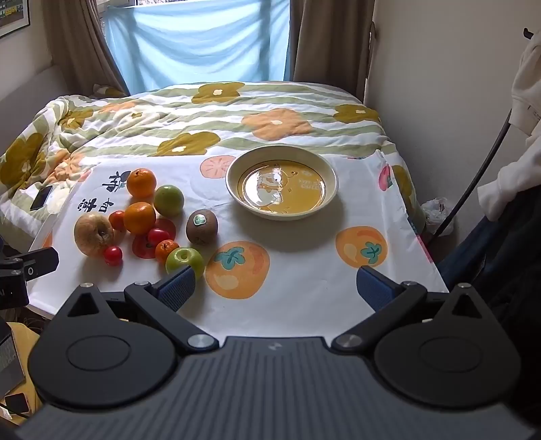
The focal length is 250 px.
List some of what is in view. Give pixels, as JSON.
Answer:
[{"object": "small green apple", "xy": [184, 259]}]

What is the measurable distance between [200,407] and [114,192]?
1.755ft

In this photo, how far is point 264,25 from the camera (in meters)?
1.348

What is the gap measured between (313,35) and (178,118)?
94.7 cm

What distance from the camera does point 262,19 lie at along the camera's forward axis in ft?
4.301

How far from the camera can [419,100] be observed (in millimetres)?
918

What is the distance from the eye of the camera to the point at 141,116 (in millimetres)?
1077

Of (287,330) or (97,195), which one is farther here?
(97,195)

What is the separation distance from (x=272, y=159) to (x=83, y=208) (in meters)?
0.422

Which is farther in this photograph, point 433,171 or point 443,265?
point 433,171

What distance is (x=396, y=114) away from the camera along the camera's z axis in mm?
1133

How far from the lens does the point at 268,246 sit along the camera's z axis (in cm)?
38.2

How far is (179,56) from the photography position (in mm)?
1422

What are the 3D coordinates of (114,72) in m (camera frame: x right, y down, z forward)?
(-1.150, -0.979, 1.365)

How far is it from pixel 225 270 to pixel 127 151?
82.8 cm

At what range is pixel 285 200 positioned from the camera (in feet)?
1.455

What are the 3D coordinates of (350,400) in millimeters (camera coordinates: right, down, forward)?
(15, 37, 37)

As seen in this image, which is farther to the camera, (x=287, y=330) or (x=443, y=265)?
(x=443, y=265)
